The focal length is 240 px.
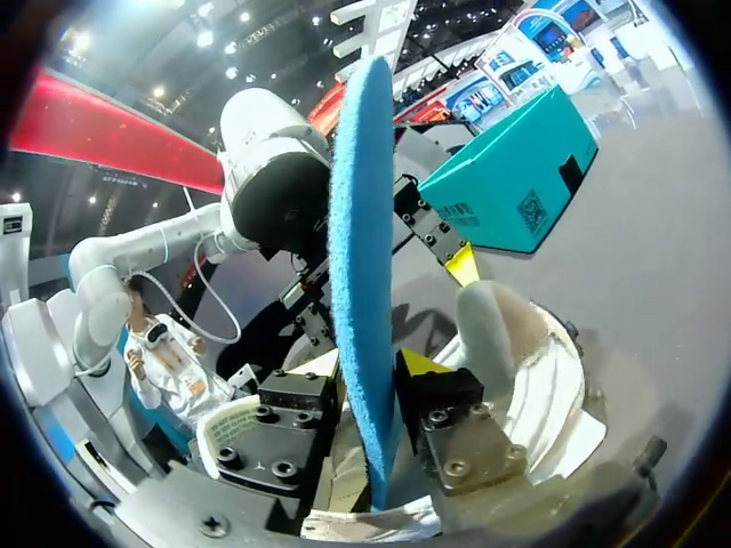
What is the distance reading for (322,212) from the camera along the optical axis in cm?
15.7

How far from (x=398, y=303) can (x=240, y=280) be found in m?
2.493

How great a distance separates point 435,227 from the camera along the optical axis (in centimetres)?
14.6

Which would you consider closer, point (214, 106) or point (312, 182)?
point (312, 182)

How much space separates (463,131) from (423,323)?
291.2 centimetres

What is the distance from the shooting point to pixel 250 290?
2.462 meters

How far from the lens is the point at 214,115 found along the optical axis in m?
4.019

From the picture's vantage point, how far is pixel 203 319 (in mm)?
2397

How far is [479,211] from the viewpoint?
310 millimetres

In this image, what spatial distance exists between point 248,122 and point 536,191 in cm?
34.7

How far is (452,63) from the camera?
5555mm

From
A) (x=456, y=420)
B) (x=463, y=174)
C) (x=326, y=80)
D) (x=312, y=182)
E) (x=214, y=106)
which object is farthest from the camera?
(x=326, y=80)

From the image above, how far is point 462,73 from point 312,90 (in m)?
4.729

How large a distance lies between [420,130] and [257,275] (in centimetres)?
243.7

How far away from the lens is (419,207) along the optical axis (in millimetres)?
152

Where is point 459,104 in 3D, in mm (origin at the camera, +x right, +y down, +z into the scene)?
(2591, -4626, 5644)

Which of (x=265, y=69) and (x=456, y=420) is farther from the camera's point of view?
(x=265, y=69)

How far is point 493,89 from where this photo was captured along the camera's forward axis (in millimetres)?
5221

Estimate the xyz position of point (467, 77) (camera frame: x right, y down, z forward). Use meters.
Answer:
(2.959, -5.684, 5.362)

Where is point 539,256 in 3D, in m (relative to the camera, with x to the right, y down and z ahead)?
(0.207, -0.008, 0.246)

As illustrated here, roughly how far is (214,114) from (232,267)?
4360 mm

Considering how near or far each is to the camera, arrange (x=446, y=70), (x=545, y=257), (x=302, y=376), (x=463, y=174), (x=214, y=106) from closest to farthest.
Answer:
1. (x=302, y=376)
2. (x=545, y=257)
3. (x=463, y=174)
4. (x=214, y=106)
5. (x=446, y=70)

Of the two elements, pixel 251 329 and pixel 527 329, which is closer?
pixel 527 329
